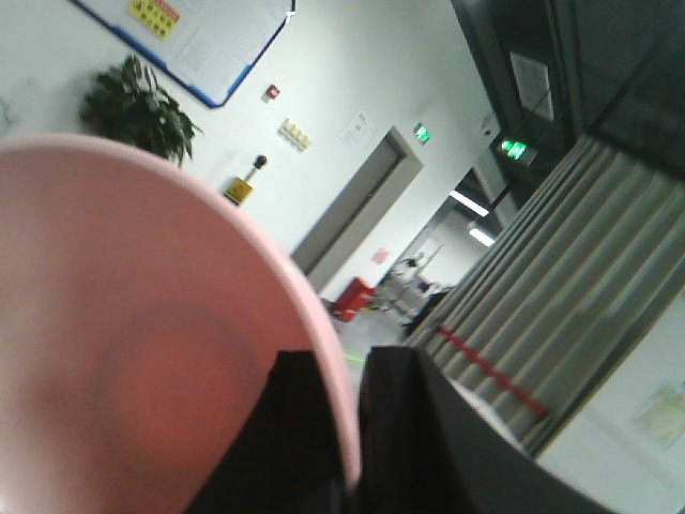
[INFO] pixel (496, 456) / pixel (674, 463) distance (centimetres): 313.1
[INFO] camera-nearest of pixel (80, 230) and pixel (224, 214): pixel (224, 214)
[INFO] larger camera distance pixel (40, 314) or pixel (526, 356): pixel (526, 356)
